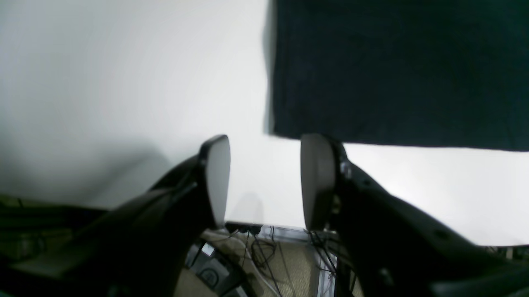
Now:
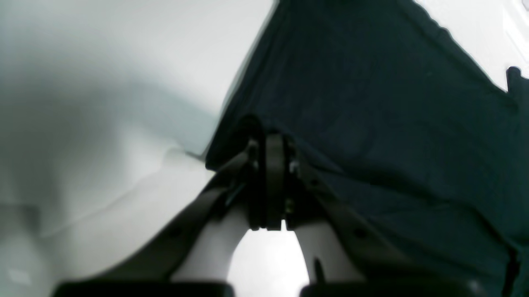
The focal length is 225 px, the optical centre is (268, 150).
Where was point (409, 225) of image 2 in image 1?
[455, 36]
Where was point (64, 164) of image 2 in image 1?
[125, 61]
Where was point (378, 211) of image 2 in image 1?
[411, 30]
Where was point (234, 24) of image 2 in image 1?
out of view
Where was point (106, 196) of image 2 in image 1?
[159, 75]
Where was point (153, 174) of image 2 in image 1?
[187, 52]
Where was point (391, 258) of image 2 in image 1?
on the gripper
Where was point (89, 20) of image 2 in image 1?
out of view
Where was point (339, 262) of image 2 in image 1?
on the gripper
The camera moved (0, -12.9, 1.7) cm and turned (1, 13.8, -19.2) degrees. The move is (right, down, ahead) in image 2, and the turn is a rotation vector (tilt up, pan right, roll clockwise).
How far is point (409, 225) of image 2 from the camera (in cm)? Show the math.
Match in image 1: (455, 36)
Lens distortion: small
Without the rotation = (455, 36) rotated by (-1, -13.8, 19.2) degrees = (398, 107)
Parallax in y = 107 − 225 = -118 px
Pixels from centre = 107 − 150 = -43 px
Depth = (focal length × move down − pixels from centre × move ahead) / parallax = (225 × (-12.9) − (-43) × 1.7) / (-118) = (-2902.5 − (-73.1)) / (-118) = -2829.4 / (-118) = 24.0 cm
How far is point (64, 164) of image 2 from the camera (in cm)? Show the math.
Match in image 1: (125, 61)
Lens distortion: small
Without the rotation = (125, 61) rotated by (-1, -13.8, 19.2) degrees = (84, -11)
Parallax in y = -11 − 164 = -175 px
Pixels from centre = -11 − 150 = -161 px
Depth = (focal length × move down − pixels from centre × move ahead) / parallax = (225 × (-12.9) − (-161) × 1.7) / (-175) = (-2902.5 − (-273.7)) / (-175) = -2628.8 / (-175) = 15.0 cm
